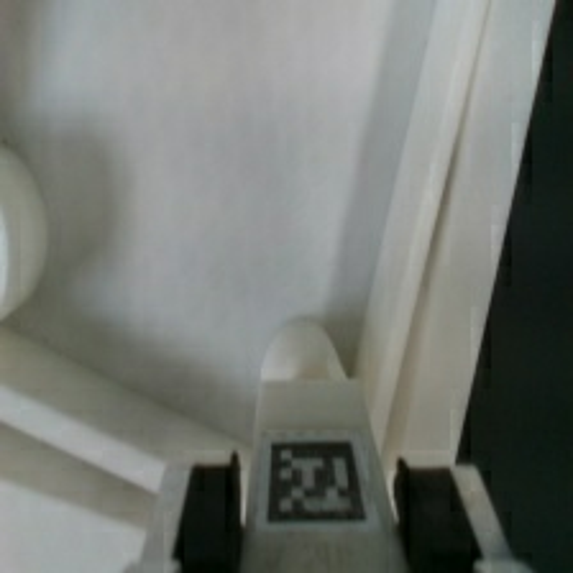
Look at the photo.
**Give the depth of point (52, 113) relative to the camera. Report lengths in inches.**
Roughly 5.6 in.

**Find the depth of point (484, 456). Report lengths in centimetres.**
Roughly 17.6 cm.

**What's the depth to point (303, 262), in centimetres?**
Roughly 15.6 cm.

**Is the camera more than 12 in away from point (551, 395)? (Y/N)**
N.

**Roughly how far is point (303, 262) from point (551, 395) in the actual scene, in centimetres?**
Roughly 11.5 cm.

